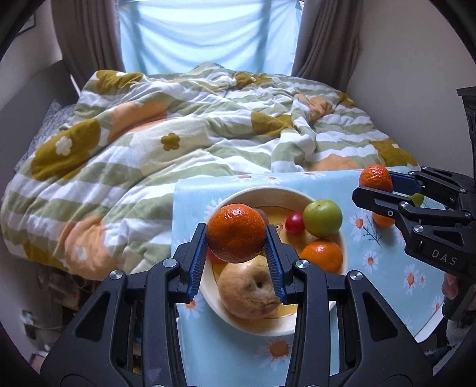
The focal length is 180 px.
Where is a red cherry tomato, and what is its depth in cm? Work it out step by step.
Position in the image: (294, 224)
Opposite edges: (292, 214), (297, 236)
Size in the image = √((297 - 292)² + (236 - 214)²) = 23 px
Physical size ≈ 3.1 cm
Distance = focal length × physical size / size in the image = 180 × 3.1 / 23 = 24.3 cm
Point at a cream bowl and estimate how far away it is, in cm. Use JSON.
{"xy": [268, 192], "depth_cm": 26.2}
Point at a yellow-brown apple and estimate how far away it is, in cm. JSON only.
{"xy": [248, 290], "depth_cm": 14.7}
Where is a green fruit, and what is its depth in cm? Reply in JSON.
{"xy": [323, 218], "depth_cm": 19.9}
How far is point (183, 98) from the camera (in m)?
0.706
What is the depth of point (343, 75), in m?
1.067
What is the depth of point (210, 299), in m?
0.167
